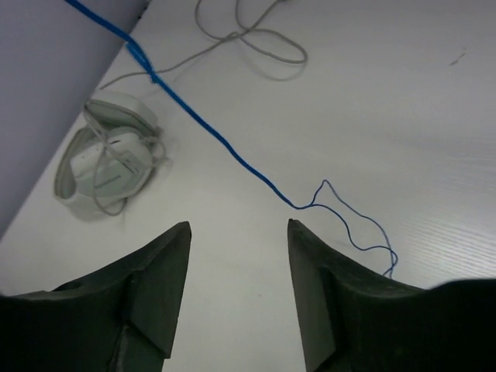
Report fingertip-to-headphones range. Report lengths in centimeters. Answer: About 31 centimetres from the headphones.
